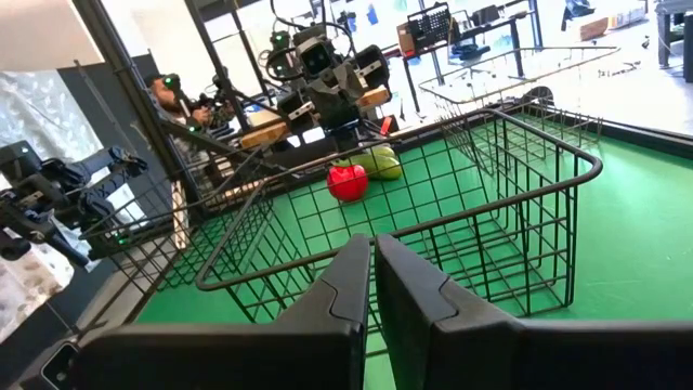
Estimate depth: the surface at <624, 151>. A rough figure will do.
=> 17 inches.
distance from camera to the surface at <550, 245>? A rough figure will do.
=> 12 inches.
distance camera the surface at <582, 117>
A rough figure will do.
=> 22 inches.
